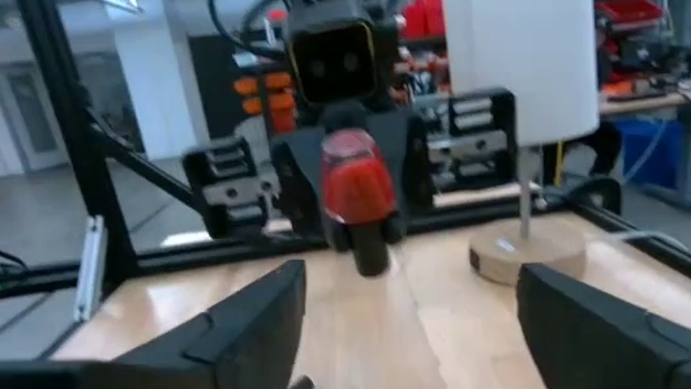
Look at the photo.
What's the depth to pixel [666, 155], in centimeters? 276.8
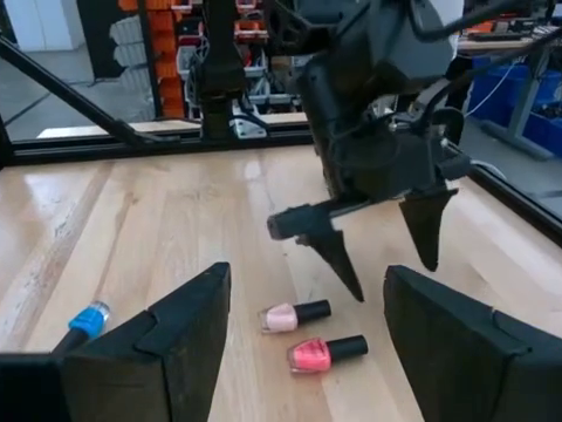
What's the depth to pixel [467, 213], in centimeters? 47.9
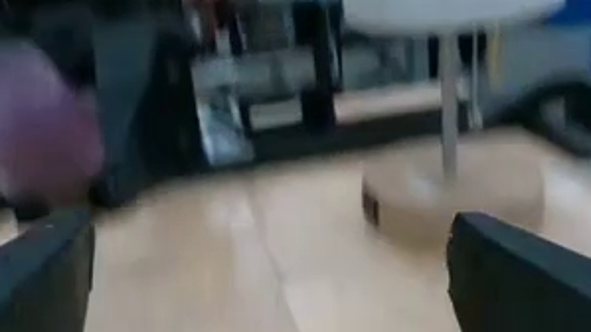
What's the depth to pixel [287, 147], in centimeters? 67.7
